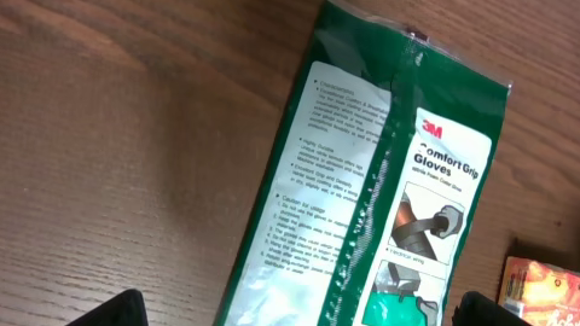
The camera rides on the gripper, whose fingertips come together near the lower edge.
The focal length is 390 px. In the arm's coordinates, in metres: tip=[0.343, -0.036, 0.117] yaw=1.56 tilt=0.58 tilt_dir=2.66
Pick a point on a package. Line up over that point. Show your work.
Package: at (328, 325)
Going straight down, the gripper lands at: (230, 247)
Gap right in the picture ≈ 0.053 m
Gap up in the picture ≈ -0.043 m
Picture right, in the arm's axes = (cos(yaw), sin(yaw)) = (cos(1.56), sin(1.56)) = (0.011, 1.000)
Picture up, in the arm's axes = (-sin(yaw), cos(yaw)) = (-1.000, 0.011)
Move = gap right × picture right + gap up × picture up = 0.053 × (0.011, 1.000) + (-0.043) × (-1.000, 0.011) = (0.044, 0.053) m
Target = tip + move = (0.343, -0.036) + (0.044, 0.053) = (0.387, 0.017) m
Length of the move = √(0.044² + 0.053²) = 0.069 m
Lined up to begin with (within 0.02 m)? 0.069 ≥ 0.02, so no
